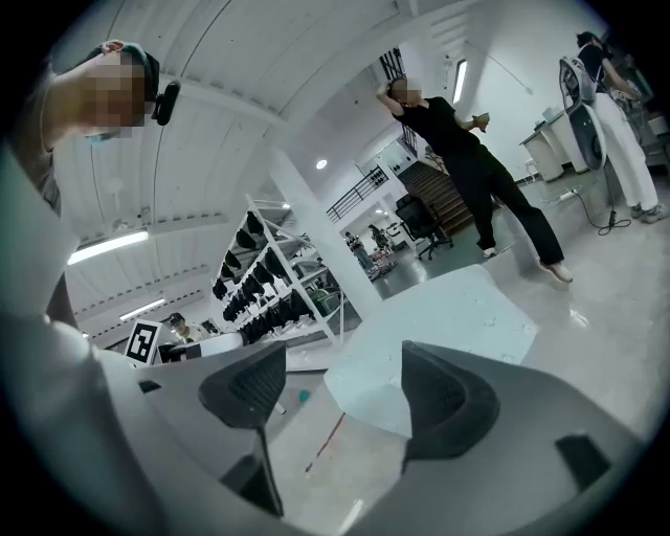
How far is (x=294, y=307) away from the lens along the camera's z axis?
129.1cm

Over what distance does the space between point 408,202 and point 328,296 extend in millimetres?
2376

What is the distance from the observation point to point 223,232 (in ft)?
9.10

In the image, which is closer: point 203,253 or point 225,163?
point 225,163

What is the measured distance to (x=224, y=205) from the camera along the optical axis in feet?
7.64

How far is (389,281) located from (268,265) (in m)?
2.18

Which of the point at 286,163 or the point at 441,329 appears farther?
the point at 286,163

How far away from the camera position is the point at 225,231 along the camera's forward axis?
8.998 feet

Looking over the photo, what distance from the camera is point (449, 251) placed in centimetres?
207.0

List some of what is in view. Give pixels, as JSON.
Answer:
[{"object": "pale machine", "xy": [581, 99]}]

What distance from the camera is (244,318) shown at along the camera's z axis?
2.15m

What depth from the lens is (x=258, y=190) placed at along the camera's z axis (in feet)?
6.88

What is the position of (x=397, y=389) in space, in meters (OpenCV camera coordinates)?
(0.117, 0.249, 0.270)

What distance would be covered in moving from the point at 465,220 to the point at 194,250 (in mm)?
5652

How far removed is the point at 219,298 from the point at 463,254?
3703mm

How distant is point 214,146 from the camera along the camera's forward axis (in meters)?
1.32

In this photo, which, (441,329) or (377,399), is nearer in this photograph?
(377,399)

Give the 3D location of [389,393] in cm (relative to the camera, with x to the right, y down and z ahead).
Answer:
(10.5, 26.3, 27.8)
